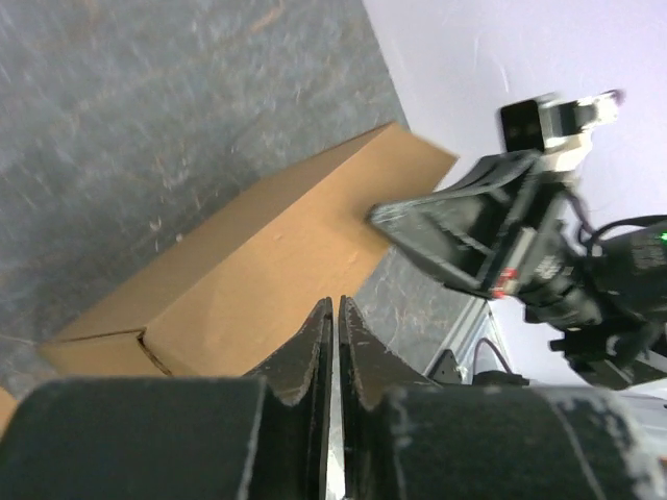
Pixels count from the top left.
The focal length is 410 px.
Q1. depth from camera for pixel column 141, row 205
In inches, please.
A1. The camera is 13.9in from pixel column 141, row 205.

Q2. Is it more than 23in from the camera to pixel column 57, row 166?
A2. Nope.

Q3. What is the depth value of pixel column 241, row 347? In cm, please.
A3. About 18.2cm.

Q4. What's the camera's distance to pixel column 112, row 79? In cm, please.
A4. I'd estimate 35.1cm.

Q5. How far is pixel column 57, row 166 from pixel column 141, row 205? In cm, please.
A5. Looks like 6.6cm.

